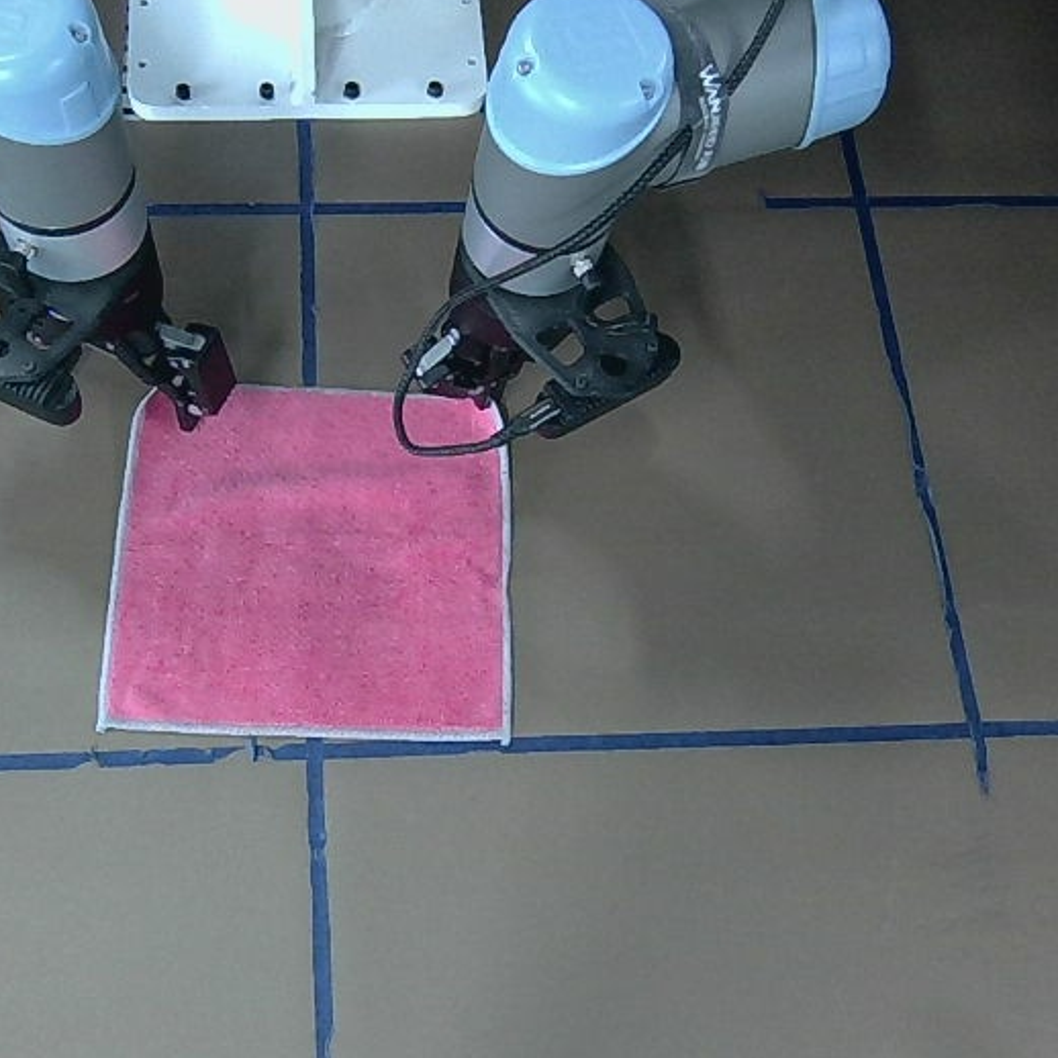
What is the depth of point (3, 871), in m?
0.80
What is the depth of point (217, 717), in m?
0.84
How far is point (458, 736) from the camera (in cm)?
84.0
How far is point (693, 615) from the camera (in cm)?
88.0
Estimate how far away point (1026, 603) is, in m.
0.89
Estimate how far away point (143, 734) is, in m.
0.83
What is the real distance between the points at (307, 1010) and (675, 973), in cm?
20.5
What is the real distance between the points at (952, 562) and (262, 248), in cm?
50.3
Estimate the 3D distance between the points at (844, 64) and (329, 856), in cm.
49.1
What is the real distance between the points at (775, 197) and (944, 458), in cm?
23.0
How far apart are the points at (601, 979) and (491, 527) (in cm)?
28.2
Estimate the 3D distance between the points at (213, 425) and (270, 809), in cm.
25.5
